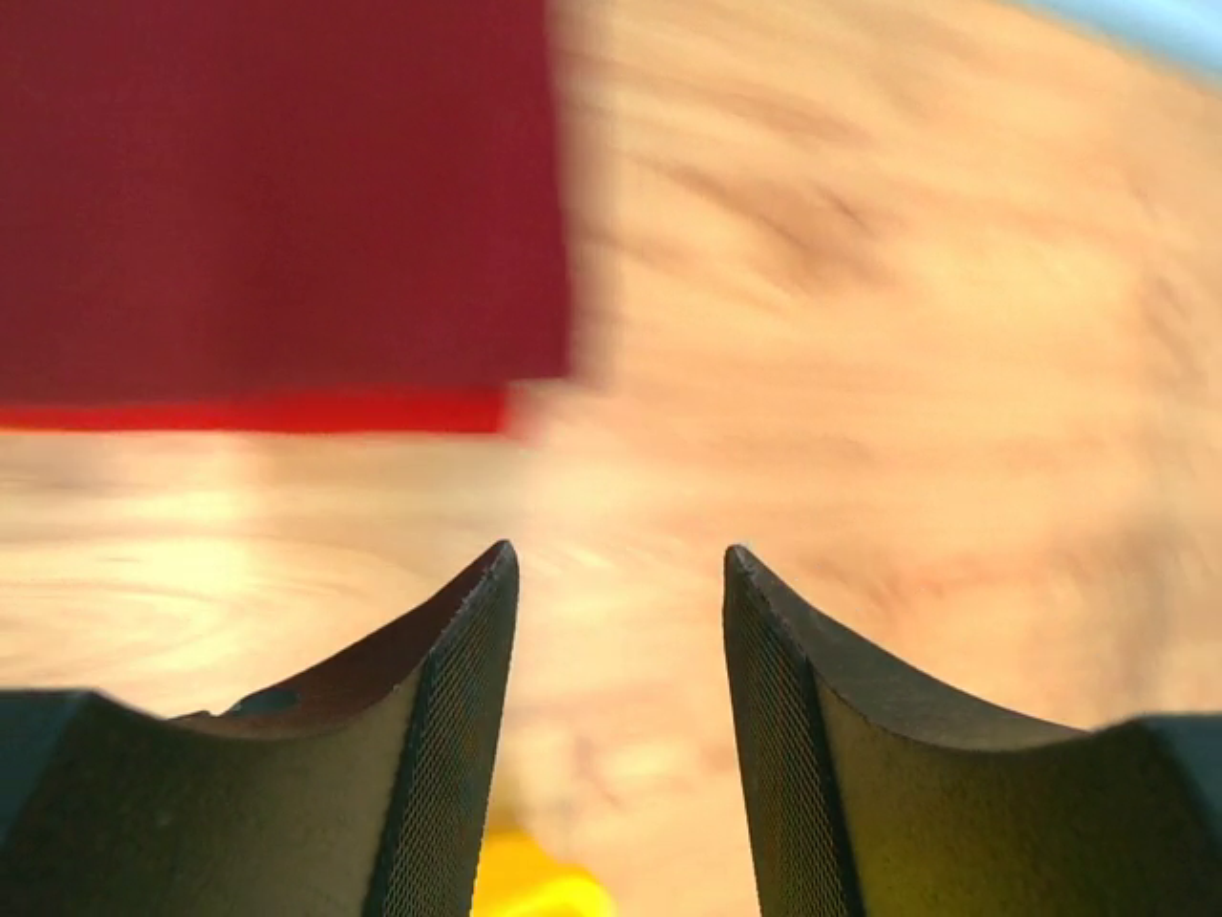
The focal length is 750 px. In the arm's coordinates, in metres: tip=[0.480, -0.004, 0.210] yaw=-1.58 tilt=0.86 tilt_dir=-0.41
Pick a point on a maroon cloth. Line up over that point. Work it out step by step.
Maroon cloth: pixel (264, 195)
Going straight down, the gripper lands at: (436, 474)
Offset right in the image ≈ -0.065 m
Offset up in the image ≈ 0.105 m
Image right, in the arm's axes = (cos(yaw), sin(yaw)) = (cos(-1.58), sin(-1.58)) = (-0.009, -1.000)
Image up, in the arm's axes = (-sin(yaw), cos(yaw)) = (1.000, -0.009)
Move = offset right * image right + offset up * image up = -0.065 * (-0.009, -1.000) + 0.105 * (1.000, -0.009) = (0.106, 0.064) m
Target = tip + move = (0.480, -0.004) + (0.106, 0.064) = (0.586, 0.060) m
Distance to move = sqrt(0.106^2 + 0.064^2) = 0.124 m
Lined up before moving (within 0.02 m)? 0.124 >= 0.02, so no
